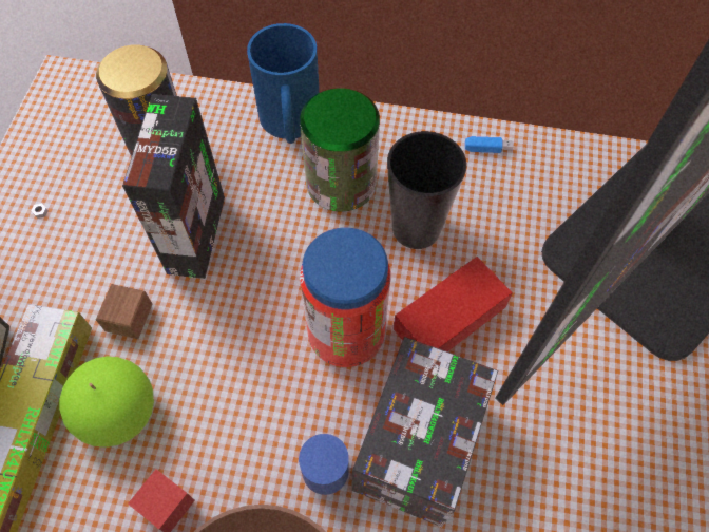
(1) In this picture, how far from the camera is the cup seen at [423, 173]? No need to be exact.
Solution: 68 cm
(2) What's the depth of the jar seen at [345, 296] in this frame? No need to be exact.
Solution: 53 cm
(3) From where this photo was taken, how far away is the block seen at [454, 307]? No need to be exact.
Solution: 64 cm
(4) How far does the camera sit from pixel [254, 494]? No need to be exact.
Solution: 60 cm
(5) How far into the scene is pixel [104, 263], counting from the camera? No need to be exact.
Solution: 70 cm
